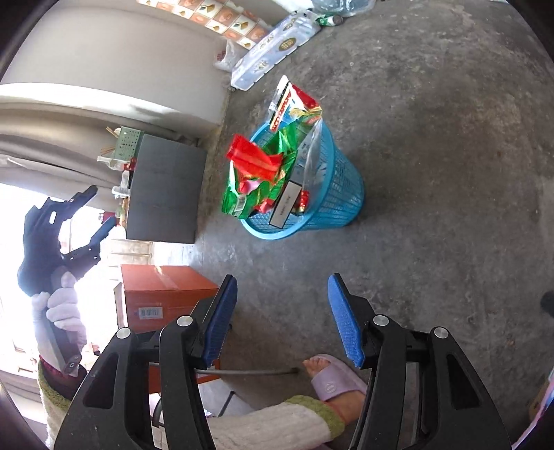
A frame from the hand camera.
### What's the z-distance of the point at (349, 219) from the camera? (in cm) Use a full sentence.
The distance from the camera to the point at (349, 219) is 47.5 cm.

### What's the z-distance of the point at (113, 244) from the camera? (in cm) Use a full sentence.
The distance from the camera to the point at (113, 244) is 175.5 cm.

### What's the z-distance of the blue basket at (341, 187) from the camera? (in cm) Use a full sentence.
The distance from the camera to the blue basket at (341, 187) is 36.5 cm.

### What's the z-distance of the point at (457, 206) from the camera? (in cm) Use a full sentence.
The distance from the camera to the point at (457, 206) is 32.6 cm.

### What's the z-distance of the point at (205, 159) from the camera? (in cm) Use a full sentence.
The distance from the camera to the point at (205, 159) is 113.3 cm.

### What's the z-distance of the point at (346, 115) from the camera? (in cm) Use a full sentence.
The distance from the camera to the point at (346, 115) is 53.0 cm.

